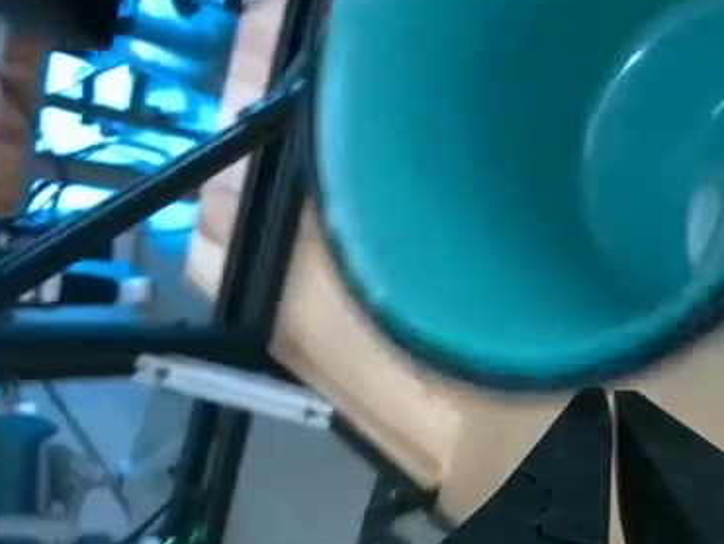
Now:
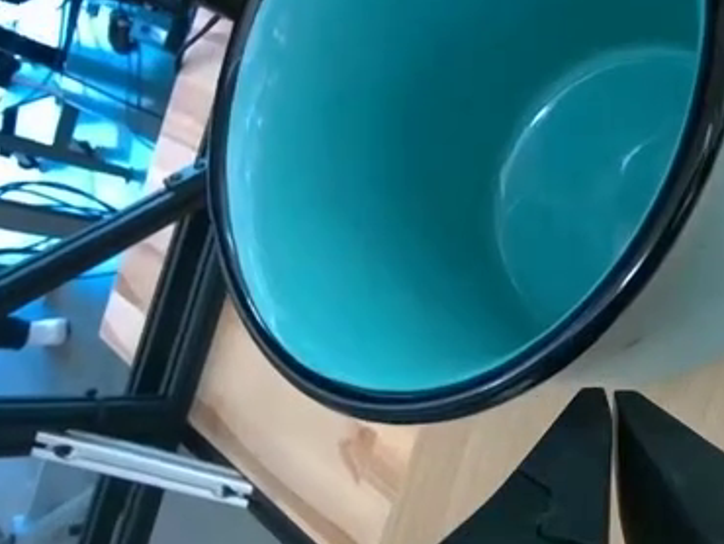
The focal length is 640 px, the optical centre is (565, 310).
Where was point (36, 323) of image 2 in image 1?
[124, 282]
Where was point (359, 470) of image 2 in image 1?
[432, 388]
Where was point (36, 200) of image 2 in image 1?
[117, 159]
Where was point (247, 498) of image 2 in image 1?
[329, 418]
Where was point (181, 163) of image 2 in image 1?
[250, 98]
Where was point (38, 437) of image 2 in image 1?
[137, 361]
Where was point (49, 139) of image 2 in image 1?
[125, 106]
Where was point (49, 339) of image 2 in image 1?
[138, 297]
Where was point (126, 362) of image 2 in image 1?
[210, 295]
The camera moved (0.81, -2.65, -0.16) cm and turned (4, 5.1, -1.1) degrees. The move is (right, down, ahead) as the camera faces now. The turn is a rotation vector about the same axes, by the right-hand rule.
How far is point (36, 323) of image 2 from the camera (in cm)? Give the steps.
Match in image 1: (124, 282)
Lens distortion: too large to triangulate
Depth by eye: about 261.2 cm
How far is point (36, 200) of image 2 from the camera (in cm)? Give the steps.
Match in image 1: (117, 159)
Lens distortion: too large to triangulate
Depth by eye: about 131.1 cm
